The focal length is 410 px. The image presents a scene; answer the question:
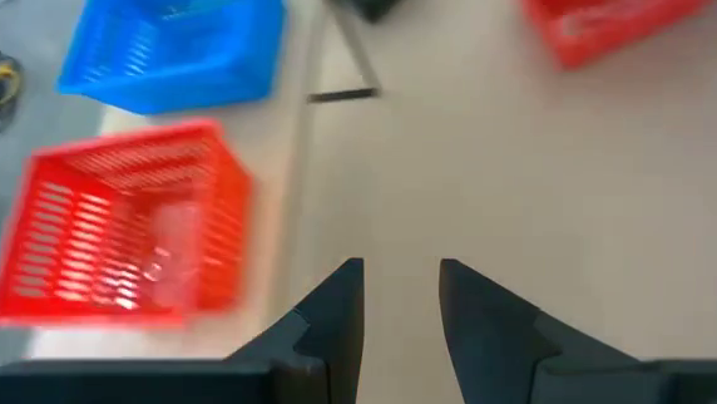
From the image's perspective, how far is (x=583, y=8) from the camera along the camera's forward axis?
39.9 cm

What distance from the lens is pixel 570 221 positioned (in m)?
0.344

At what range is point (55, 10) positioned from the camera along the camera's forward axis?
2.260 meters

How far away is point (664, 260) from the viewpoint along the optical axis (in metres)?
0.312

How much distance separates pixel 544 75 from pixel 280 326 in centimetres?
40.3

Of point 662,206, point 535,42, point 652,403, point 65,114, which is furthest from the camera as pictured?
point 65,114

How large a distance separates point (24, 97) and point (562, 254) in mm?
2633

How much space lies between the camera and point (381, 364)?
14.26 inches

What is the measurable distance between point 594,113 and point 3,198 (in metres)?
2.394

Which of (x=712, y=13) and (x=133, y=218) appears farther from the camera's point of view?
(x=133, y=218)

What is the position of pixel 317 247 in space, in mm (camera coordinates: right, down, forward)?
(-42, 47, 419)

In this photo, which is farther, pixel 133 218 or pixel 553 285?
pixel 133 218

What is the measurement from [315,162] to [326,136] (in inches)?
1.29

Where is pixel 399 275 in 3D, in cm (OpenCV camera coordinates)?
(3.8, 6.9, 38.2)

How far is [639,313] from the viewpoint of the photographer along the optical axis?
30.7cm

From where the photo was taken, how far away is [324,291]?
8.3 centimetres

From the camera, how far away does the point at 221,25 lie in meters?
0.554

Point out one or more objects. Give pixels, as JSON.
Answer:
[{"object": "red basket", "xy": [110, 226]}]
